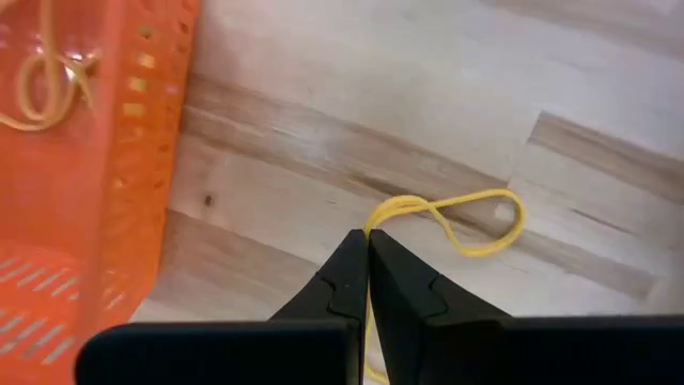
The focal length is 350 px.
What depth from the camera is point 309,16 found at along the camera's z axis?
0.130 m

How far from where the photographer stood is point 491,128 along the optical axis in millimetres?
133

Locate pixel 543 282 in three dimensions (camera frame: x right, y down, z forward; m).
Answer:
(0.084, 0.038, 0.143)

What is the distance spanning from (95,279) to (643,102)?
19.5 cm

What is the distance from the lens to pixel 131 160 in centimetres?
10.9

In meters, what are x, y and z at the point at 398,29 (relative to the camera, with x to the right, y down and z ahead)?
(0.022, -0.060, 0.128)

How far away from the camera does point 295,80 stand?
13.5cm

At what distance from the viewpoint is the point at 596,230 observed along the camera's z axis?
0.137 meters

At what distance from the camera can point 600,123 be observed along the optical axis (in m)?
0.129

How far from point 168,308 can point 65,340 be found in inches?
1.68

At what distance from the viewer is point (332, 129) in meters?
0.137

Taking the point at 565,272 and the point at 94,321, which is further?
the point at 565,272

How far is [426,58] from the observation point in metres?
0.130

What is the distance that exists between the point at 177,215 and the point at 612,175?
0.176m

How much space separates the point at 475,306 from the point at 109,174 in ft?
0.328

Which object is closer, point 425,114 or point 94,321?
point 94,321

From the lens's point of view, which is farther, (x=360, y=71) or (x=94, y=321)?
(x=360, y=71)

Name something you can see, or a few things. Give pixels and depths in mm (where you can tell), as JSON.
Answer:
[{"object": "strand", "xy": [372, 227]}, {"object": "thin yellow rubber band", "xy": [469, 222]}, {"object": "orange basket", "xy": [31, 87], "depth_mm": 137}]
